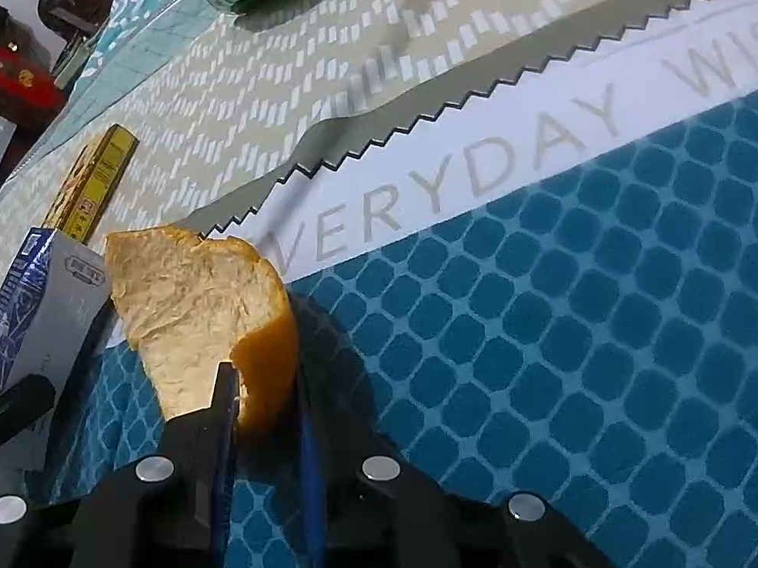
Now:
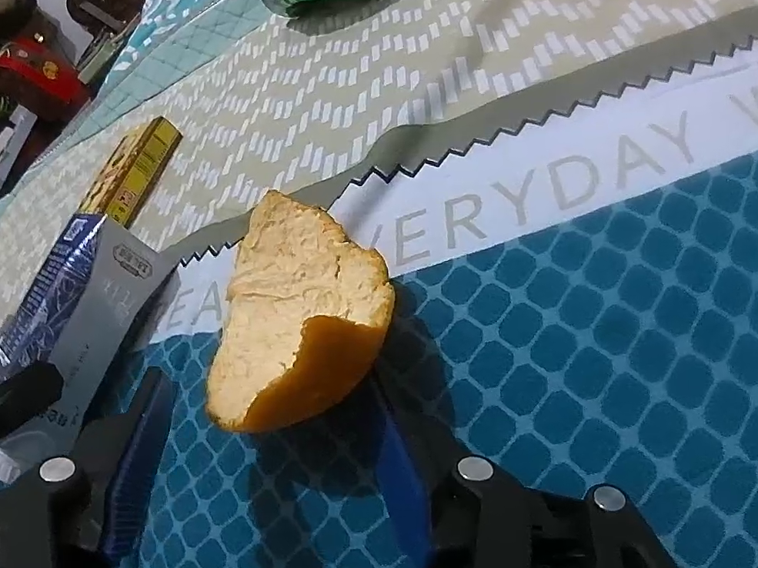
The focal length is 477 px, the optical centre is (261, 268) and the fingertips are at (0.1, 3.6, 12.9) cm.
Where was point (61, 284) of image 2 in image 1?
[19, 297]
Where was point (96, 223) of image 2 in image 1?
[48, 237]
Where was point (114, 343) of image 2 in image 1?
[73, 350]
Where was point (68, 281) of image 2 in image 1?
[25, 294]
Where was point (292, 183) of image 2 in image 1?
[229, 183]
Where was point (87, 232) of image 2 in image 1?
[40, 246]
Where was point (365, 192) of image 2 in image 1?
[289, 190]
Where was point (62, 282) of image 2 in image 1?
[20, 296]
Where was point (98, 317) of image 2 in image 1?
[58, 326]
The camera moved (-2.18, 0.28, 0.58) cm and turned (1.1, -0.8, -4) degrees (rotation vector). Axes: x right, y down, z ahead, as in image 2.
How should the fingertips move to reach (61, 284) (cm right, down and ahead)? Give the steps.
Same point in image 1: (19, 297)
Lens distortion: too large to triangulate
Depth ~ 19.1 cm
Right of the camera ~ -8.5 cm
Down from the camera ~ 0.7 cm
From the fingertips = (right, down, depth) - fingertips = (-8.5, 0.7, 19.1) - (0.1, 3.6, 12.9) = (-8.6, -2.9, 6.2) cm
Between the fingers? no
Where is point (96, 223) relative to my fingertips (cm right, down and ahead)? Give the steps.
Same point in image 1: (48, 237)
Lens distortion: too large to triangulate
Depth ~ 19.6 cm
Right of the camera ~ -7.1 cm
Down from the camera ~ -1.9 cm
From the fingertips = (right, down, depth) - fingertips = (-7.1, -1.9, 19.6) - (0.1, 3.6, 12.9) = (-7.2, -5.5, 6.7) cm
Between the fingers? no
